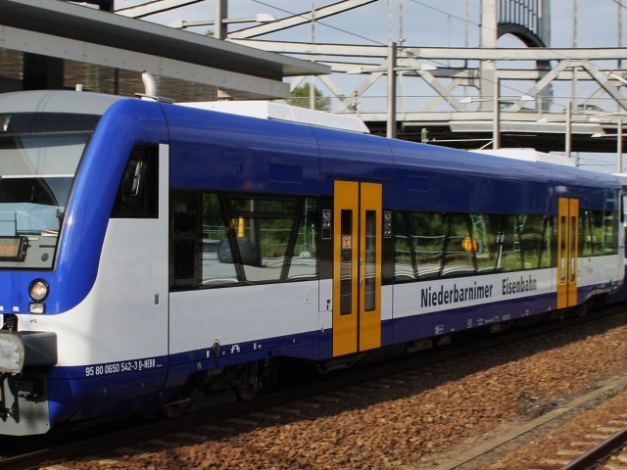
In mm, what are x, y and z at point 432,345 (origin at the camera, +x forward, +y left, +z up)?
(15547, -1746, -1620)

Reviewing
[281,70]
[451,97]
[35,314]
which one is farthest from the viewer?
[451,97]

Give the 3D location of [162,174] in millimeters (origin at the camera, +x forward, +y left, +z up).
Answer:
(8862, 1289, 513)

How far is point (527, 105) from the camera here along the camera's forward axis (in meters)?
64.5

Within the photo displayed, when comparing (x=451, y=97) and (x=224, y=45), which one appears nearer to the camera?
(x=224, y=45)

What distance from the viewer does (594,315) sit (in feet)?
73.6

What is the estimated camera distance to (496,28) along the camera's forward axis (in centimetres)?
7153

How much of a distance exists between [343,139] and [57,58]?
14.0ft

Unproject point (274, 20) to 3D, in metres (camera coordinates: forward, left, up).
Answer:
(17.25, 0.64, 3.55)

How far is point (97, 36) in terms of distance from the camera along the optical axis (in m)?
14.8

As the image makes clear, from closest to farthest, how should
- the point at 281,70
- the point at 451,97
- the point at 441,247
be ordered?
1. the point at 441,247
2. the point at 281,70
3. the point at 451,97

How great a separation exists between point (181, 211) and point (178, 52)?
7640 millimetres

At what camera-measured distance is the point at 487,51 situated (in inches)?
2341

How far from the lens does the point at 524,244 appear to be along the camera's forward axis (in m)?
17.3

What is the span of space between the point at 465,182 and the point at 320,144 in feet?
13.7

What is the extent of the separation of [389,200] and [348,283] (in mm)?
1470

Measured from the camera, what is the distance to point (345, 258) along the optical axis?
11.7 meters

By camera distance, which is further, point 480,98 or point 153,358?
point 480,98

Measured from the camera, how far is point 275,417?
10.6 metres

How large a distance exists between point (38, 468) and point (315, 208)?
427cm

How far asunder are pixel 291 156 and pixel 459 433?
3.29 metres

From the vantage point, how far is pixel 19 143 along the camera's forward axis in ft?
28.4

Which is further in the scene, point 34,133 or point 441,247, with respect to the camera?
point 441,247
